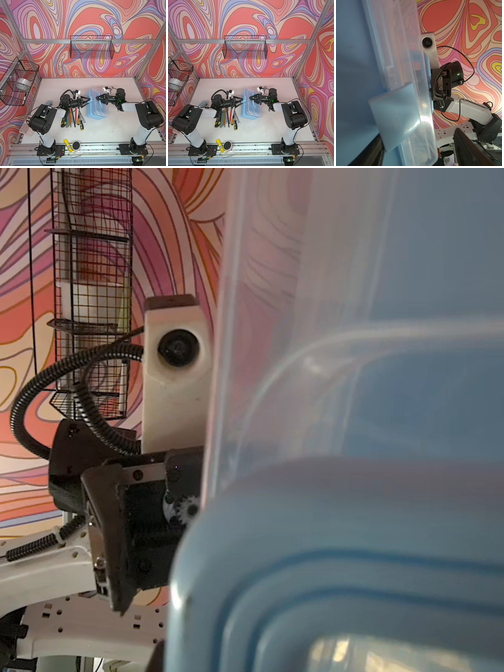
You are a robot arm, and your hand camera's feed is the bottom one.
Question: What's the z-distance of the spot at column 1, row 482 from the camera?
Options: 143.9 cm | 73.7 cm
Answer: 73.7 cm

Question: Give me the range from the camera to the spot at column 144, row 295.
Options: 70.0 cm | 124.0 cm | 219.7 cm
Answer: 70.0 cm

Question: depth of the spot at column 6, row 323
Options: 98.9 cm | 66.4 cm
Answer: 66.4 cm

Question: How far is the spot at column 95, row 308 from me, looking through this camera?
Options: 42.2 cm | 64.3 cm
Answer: 64.3 cm

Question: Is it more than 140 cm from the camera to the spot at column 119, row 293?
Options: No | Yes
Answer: No

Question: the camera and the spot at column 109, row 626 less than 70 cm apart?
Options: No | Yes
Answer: Yes

